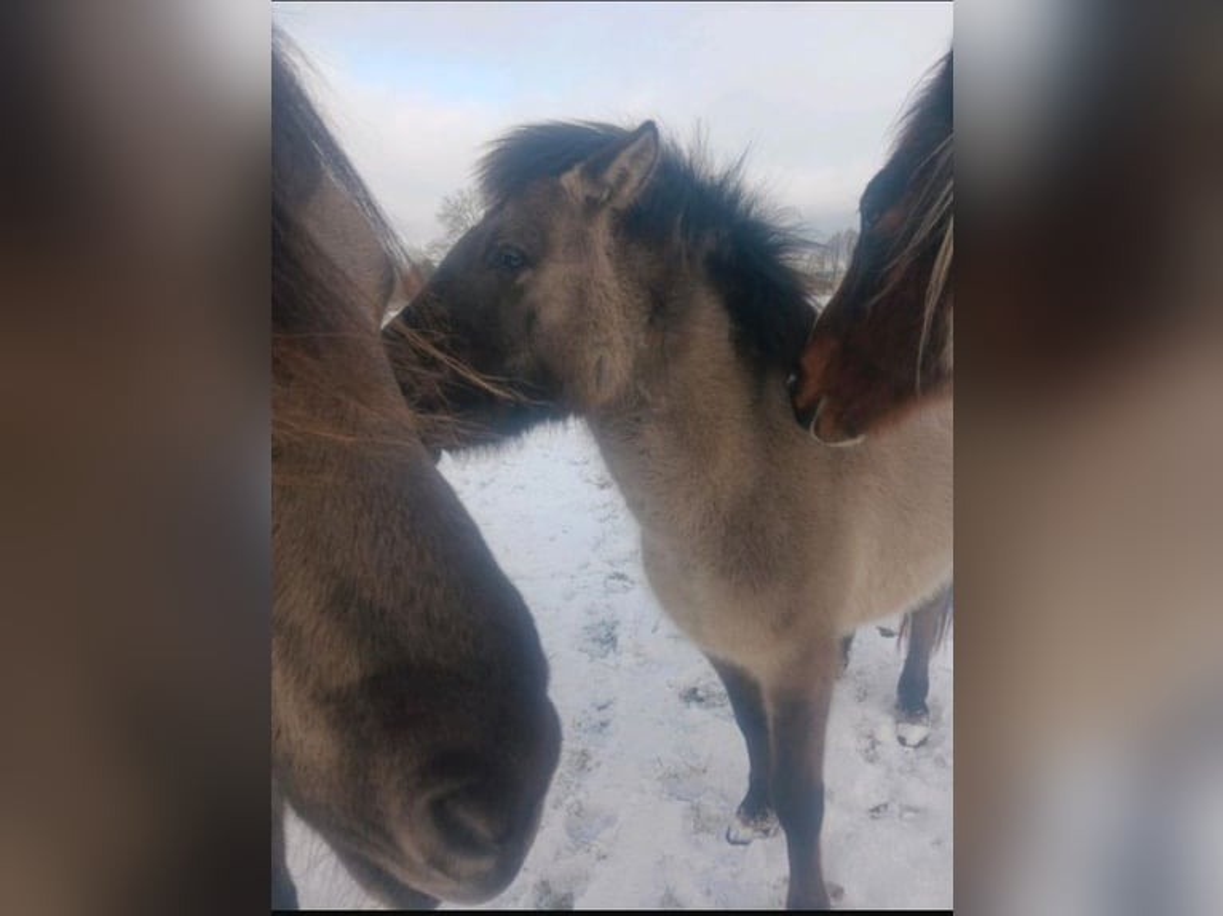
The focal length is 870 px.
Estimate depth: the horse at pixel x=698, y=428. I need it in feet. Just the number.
4.2
